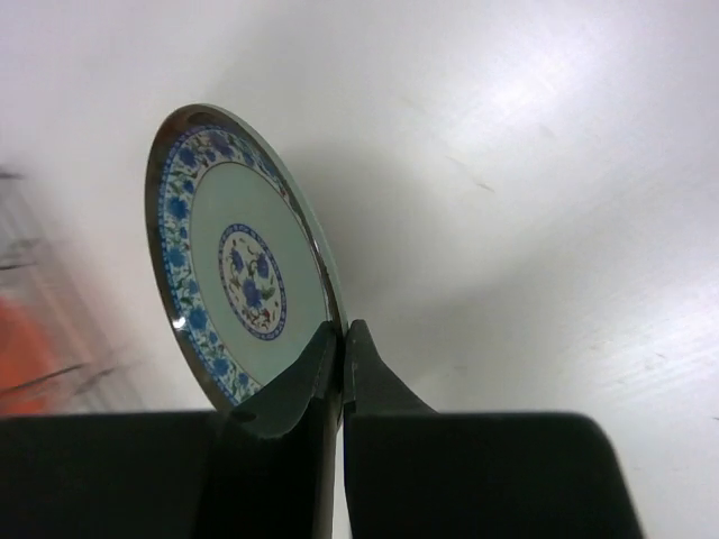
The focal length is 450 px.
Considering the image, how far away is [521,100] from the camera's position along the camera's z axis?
0.662ft

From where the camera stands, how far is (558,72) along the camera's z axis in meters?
0.195

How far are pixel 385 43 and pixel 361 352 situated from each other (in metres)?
0.170

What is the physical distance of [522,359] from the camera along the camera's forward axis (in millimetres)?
227

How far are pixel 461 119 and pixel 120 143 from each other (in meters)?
0.216

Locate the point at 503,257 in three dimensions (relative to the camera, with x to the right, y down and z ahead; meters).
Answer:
(0.070, -0.007, 0.219)

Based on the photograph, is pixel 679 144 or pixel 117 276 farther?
pixel 117 276

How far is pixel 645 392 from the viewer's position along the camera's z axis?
0.690 feet

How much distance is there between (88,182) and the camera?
0.988ft

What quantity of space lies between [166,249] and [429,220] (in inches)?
5.07

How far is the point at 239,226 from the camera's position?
0.177 m

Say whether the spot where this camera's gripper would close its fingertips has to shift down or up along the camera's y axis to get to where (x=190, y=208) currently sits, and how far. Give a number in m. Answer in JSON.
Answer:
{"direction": "up", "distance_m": 0.047}

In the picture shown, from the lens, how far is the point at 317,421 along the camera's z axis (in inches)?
2.71

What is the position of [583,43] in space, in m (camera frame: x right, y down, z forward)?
(0.096, -0.099, 0.189)

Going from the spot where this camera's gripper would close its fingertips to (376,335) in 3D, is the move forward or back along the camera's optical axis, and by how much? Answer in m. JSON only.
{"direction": "forward", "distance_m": 0.100}

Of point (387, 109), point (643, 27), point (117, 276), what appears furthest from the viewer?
point (117, 276)

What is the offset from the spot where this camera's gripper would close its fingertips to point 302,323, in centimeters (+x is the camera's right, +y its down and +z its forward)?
(-1.7, 0.0, 1.8)

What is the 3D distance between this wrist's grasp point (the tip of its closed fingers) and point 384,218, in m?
0.100

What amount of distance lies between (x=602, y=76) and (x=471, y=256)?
9.7 centimetres

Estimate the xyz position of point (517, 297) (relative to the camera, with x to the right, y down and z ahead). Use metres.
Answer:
(0.078, 0.012, 0.221)

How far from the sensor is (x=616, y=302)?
20.7 centimetres

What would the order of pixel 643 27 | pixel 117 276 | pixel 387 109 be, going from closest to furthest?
pixel 643 27 < pixel 387 109 < pixel 117 276

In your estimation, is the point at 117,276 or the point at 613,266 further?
the point at 117,276

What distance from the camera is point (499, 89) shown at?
0.204 m

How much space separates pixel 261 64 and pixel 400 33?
7.8cm

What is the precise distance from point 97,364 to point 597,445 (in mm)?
381

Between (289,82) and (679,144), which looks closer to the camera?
(679,144)
